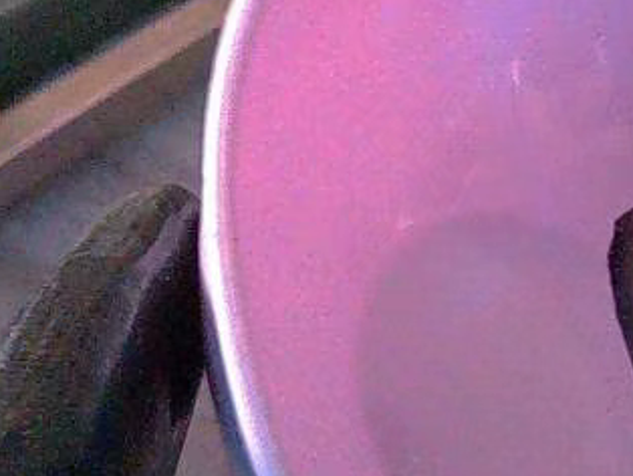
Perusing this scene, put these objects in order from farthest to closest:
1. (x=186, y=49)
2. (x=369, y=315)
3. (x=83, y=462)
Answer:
(x=186, y=49)
(x=369, y=315)
(x=83, y=462)

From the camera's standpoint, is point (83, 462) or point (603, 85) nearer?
point (83, 462)

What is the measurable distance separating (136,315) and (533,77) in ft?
0.317

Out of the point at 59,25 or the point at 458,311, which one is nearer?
the point at 458,311

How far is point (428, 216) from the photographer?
5.81 inches

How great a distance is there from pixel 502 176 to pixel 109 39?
0.098 m

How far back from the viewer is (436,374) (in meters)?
0.135

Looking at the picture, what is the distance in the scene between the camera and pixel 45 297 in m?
0.073

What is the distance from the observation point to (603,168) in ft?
0.492

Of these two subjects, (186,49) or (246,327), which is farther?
(186,49)

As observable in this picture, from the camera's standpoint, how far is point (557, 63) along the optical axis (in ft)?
0.468

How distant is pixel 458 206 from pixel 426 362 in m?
0.031

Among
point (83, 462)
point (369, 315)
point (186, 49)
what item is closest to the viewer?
point (83, 462)

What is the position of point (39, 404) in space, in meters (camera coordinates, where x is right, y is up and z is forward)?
(-0.021, -0.012, 0.063)

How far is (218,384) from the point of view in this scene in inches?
2.84

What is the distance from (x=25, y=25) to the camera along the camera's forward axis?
0.173m

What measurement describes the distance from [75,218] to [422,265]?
2.64 inches

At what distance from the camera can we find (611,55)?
0.142 metres

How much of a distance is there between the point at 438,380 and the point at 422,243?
0.083ft

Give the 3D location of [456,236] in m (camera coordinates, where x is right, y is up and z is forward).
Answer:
(0.026, 0.000, 0.150)

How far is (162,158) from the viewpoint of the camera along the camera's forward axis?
0.168 metres

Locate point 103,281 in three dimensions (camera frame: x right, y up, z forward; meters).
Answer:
(-0.019, -0.004, 0.074)

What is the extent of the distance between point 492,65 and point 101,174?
0.080 m
